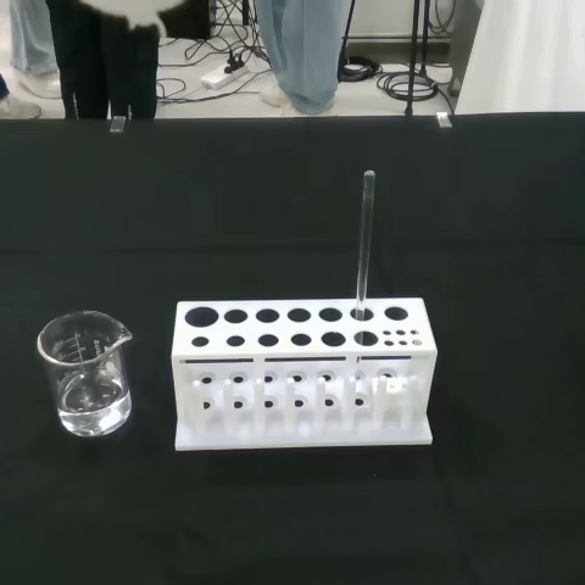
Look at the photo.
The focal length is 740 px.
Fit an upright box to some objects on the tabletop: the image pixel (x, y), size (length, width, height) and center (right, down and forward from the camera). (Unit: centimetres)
- white test tube rack: [249, 374]; [22.5, 9.5, 8.9]; [0.9, 7.4, 67.4] cm

